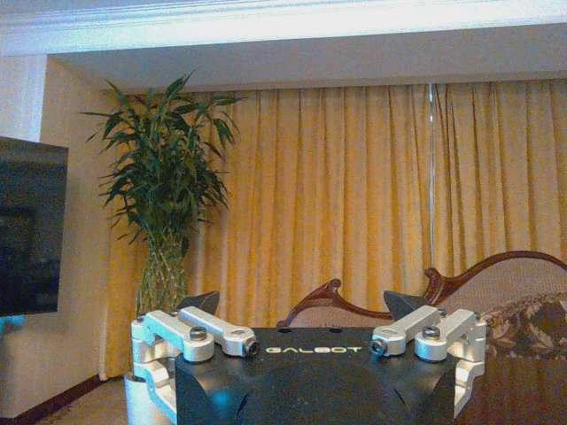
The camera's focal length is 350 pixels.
**the spot at 208,223 further from lens than the spot at 19,381
True or false?**
true

**How far off is the spot at 458,204 from whoever took this picture, in metres?**
2.58 m

**need distance the spot at 472,204 to the spot at 375,115
In metres, please.**
0.98 m

**How far away does the spot at 375,115 sit from the point where this was shot, in metres?**
2.69 m

**What's the distance between the spot at 19,381 and the spot at 458,204, in metres?**
3.09 m

